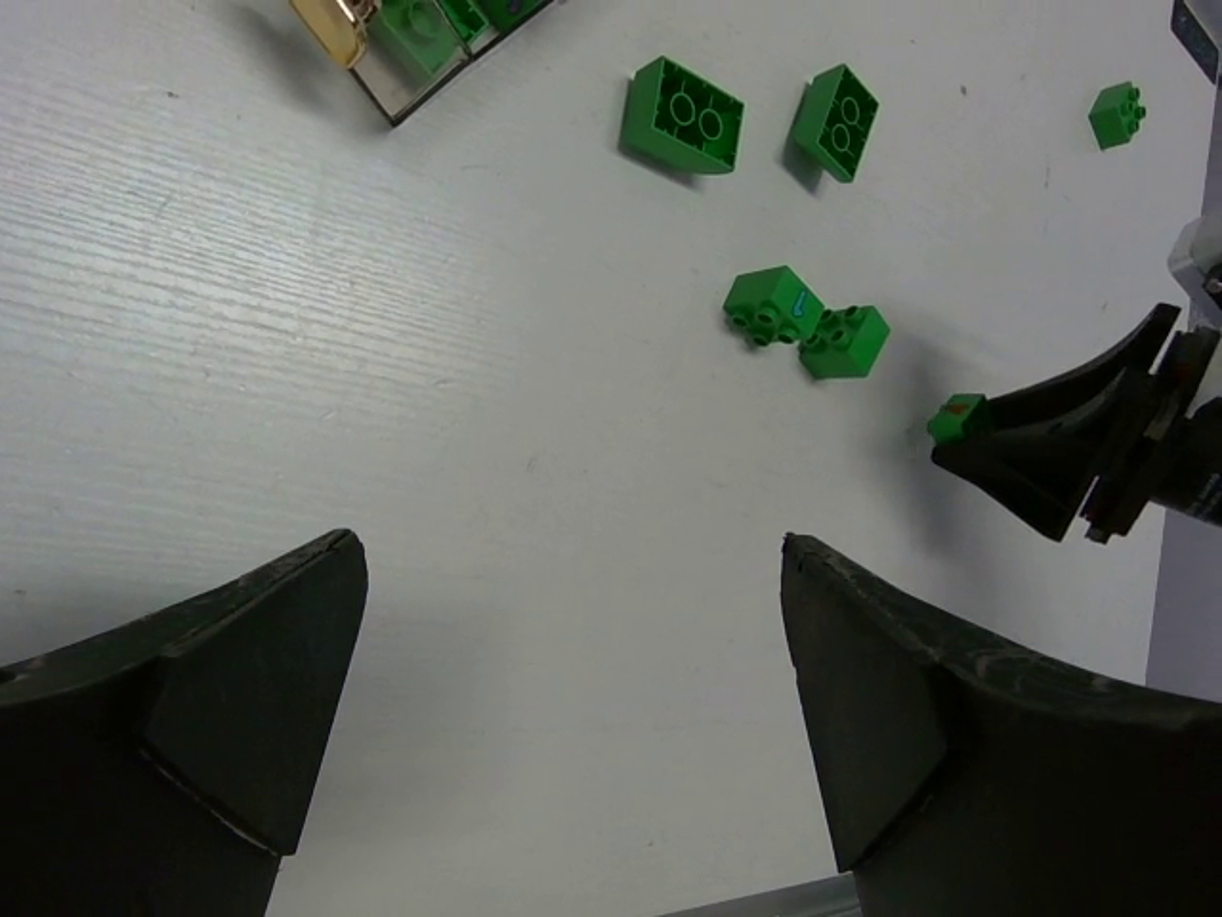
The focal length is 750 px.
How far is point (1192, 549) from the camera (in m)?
0.684
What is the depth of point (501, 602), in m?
0.302
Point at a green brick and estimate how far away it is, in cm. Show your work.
Position in the image: (680, 123)
Endpoints: (628, 95), (738, 144)
Apparent size = √((738 - 628)² + (144 - 95)²) = 120 px
Real size ≈ 5.3 cm
Distance = focal length × real size / apparent size = 750 × 5.3 / 120 = 33.1 cm
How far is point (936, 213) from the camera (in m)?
0.451
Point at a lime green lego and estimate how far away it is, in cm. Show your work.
Position in the image: (846, 344)
Endpoints: (844, 310), (844, 377)
Apparent size = 377 - 310 = 67 px
Real size ≈ 3.3 cm
Distance = focal length × real size / apparent size = 750 × 3.3 / 67 = 36.9 cm
